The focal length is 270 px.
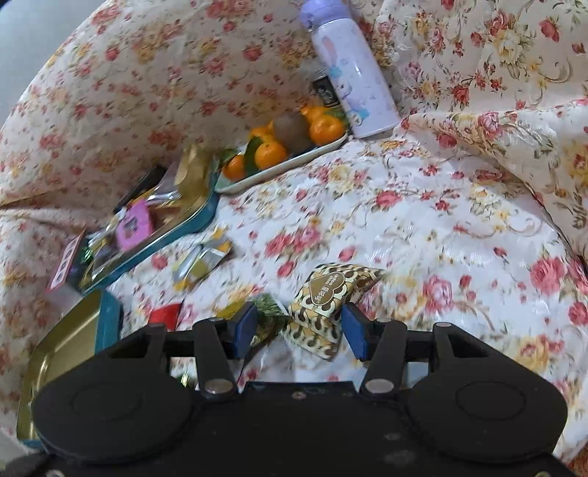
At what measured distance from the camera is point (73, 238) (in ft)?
1.491

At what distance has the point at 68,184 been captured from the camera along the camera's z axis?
1.295 ft

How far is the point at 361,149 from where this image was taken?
11.33 inches

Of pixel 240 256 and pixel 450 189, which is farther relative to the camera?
pixel 240 256

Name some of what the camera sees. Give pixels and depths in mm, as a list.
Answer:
- patterned packet [327, 294]: 144 mm

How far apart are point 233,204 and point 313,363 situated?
0.229 meters

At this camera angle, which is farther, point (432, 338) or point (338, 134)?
point (338, 134)

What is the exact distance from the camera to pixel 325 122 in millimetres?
317

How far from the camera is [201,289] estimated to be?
0.840 feet

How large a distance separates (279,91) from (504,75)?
0.329m

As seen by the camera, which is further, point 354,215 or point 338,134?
point 338,134

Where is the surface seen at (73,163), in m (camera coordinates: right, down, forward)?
(-0.417, -0.142, 0.357)

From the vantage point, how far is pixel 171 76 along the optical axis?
1.056 ft

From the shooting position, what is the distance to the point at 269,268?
23.6 centimetres

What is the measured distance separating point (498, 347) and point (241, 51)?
0.433m

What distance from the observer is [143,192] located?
434 mm

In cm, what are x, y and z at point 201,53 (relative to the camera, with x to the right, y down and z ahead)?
(-14.2, -26.8, 30.6)

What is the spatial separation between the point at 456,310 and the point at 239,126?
418 mm
